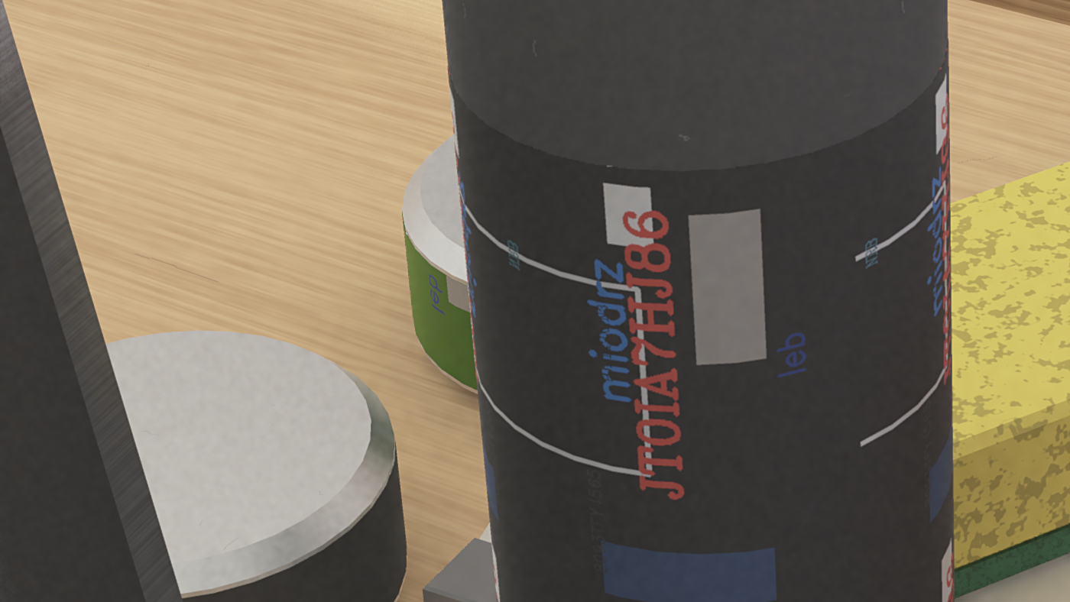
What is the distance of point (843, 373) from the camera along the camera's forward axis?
555 mm

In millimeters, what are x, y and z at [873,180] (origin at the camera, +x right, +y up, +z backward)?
(50, 18, -542)

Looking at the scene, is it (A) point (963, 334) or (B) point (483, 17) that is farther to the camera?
(A) point (963, 334)

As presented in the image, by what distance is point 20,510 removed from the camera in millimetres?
567

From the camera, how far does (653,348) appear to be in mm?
548

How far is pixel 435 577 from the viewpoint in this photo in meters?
0.675

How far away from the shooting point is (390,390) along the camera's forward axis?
0.761 metres

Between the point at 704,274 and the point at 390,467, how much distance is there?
0.511 ft

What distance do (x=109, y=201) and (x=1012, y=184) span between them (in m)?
0.212

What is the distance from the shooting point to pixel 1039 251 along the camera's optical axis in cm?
72.4

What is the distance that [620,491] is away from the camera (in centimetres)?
56.5

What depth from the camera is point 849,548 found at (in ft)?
1.879

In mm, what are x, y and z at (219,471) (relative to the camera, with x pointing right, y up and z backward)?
(-58, -31, -678)

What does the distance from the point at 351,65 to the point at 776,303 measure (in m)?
0.351

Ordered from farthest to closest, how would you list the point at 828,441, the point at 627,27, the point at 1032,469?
the point at 1032,469 → the point at 828,441 → the point at 627,27

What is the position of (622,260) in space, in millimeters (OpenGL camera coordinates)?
(13, 6, -541)

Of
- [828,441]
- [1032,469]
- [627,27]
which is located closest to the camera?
[627,27]

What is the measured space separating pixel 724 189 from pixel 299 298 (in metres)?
0.273

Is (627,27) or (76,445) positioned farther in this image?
(76,445)

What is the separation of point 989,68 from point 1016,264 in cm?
14.6

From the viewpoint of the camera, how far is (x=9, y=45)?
55.8 centimetres

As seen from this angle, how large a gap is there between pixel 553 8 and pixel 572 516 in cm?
9.0

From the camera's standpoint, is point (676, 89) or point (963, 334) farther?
point (963, 334)
